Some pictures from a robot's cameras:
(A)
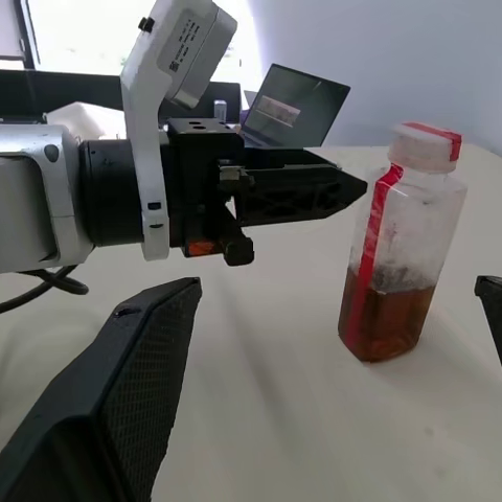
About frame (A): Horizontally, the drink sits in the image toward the right.
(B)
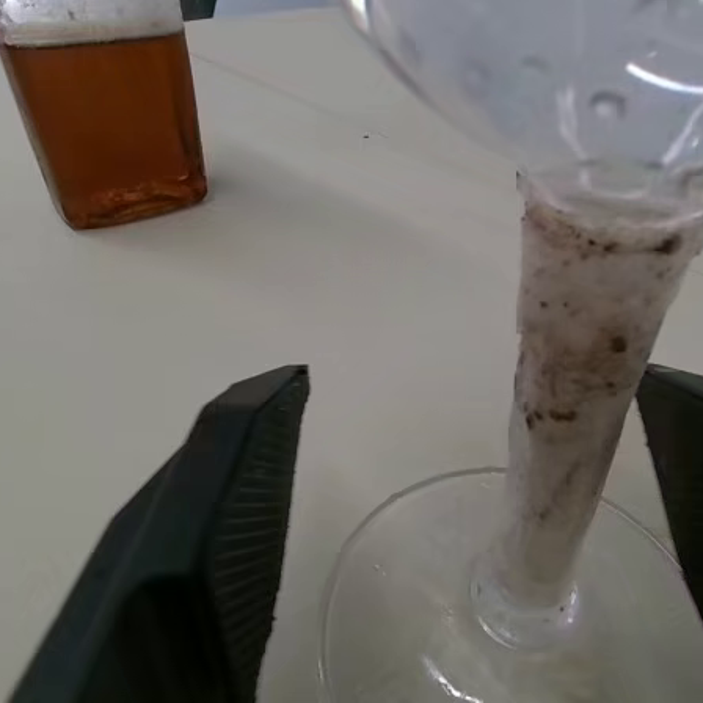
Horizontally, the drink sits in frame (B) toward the left.
